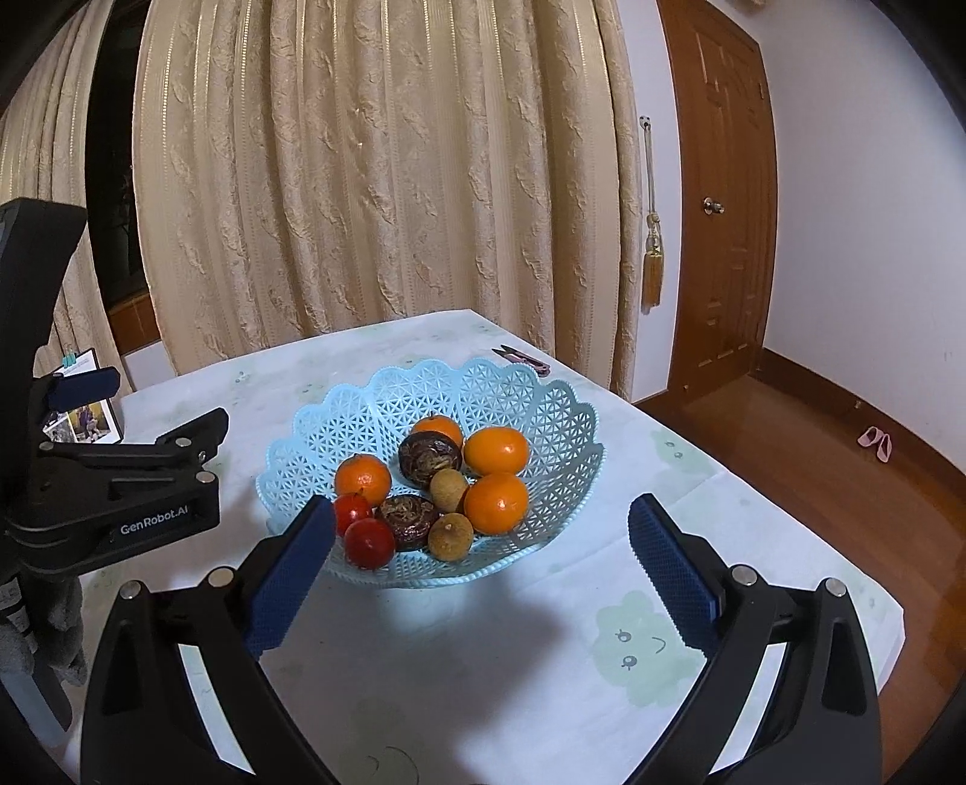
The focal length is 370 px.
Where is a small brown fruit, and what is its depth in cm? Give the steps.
Position in the image: (451, 535)
Edge pixels: (428, 537), (473, 537)
Size in the image = 473 - 428 = 45 px
Actual size: about 2.4 cm
Distance = focal length * actual size / size in the image = 370 * 2.4 / 45 = 19.7 cm
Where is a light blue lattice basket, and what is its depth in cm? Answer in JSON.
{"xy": [370, 418], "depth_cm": 29.2}
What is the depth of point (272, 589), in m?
0.07
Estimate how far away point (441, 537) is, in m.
0.19
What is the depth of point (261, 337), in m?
0.62
